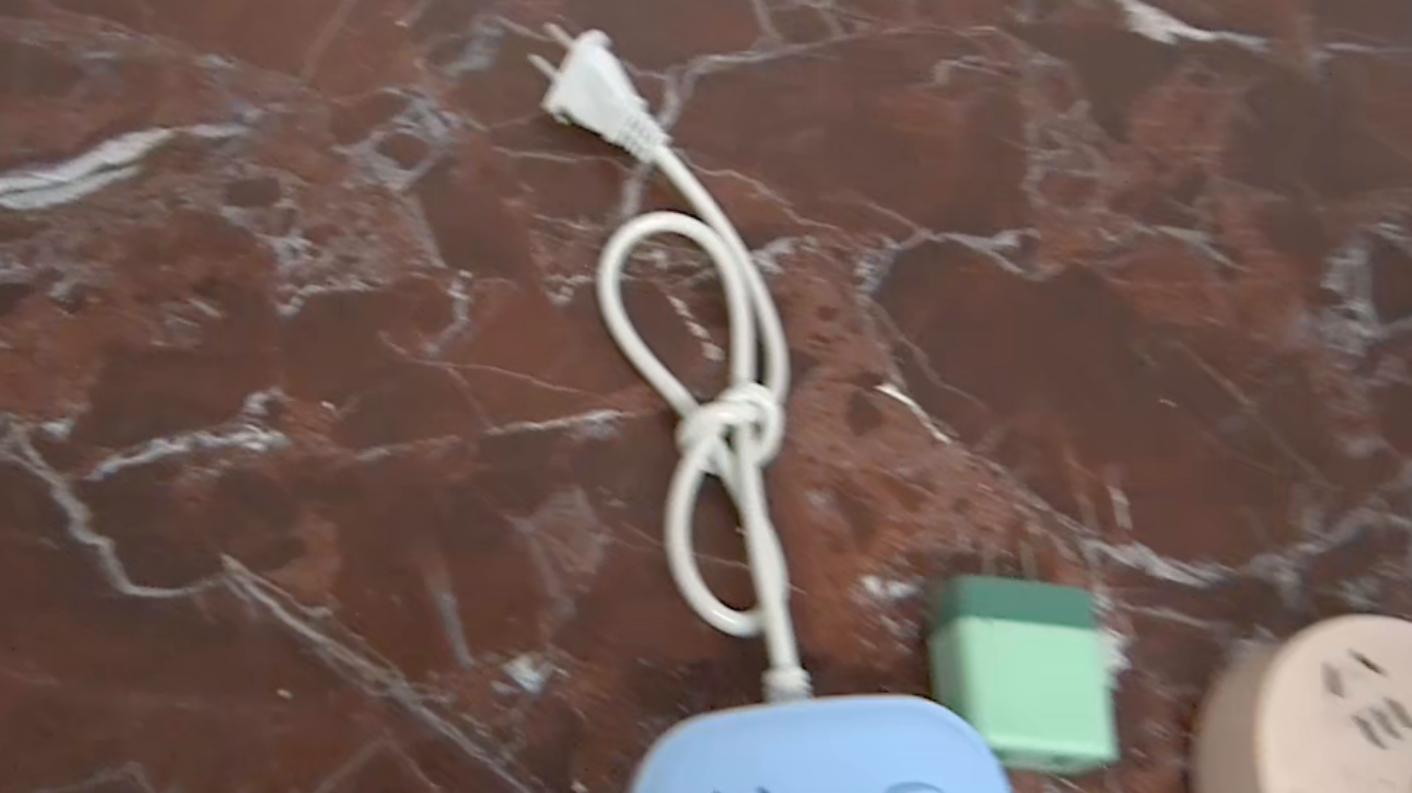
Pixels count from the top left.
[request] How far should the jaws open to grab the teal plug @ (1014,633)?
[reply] 49 millimeters
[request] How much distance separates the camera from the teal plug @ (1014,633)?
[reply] 273 millimeters
